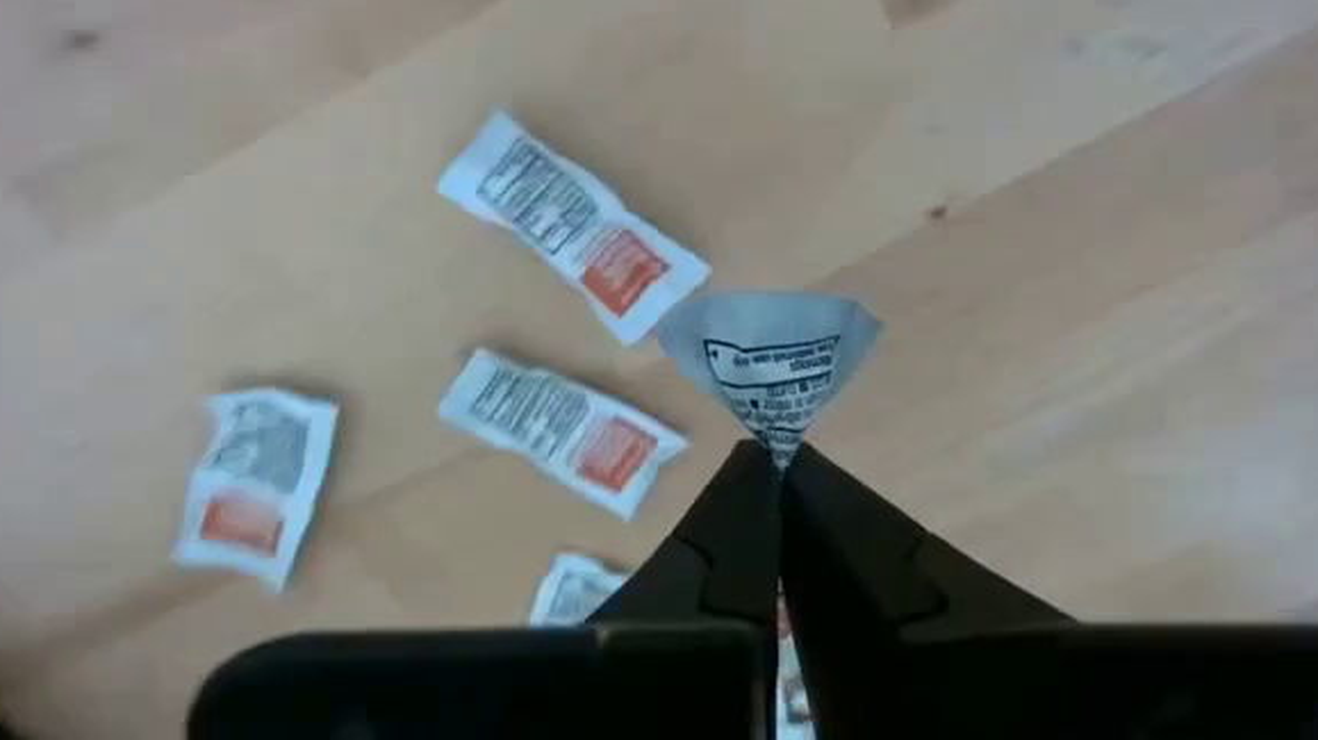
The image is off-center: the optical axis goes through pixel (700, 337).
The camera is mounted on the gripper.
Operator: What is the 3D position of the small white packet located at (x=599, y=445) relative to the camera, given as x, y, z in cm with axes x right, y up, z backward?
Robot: -2.7, -2.9, -19.7
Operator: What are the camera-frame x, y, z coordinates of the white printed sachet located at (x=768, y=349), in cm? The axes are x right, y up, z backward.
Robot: 1.0, -0.2, -10.5
